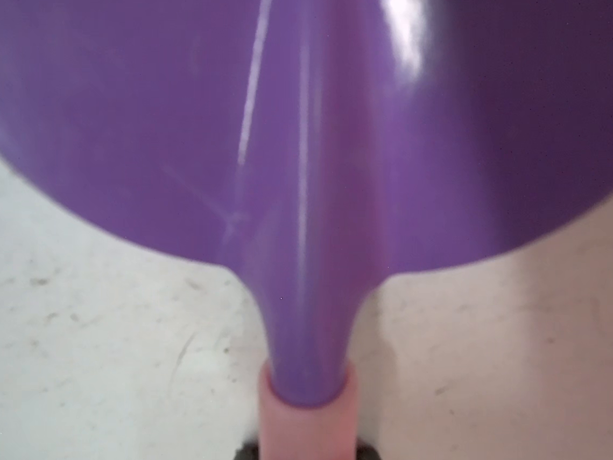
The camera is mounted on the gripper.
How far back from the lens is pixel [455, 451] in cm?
9.0 cm
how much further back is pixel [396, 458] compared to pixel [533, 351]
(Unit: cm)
2.5 cm
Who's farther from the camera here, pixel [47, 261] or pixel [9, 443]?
Pixel [9, 443]
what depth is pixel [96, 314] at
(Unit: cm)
6.7 cm
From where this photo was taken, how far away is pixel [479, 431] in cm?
8.4 cm
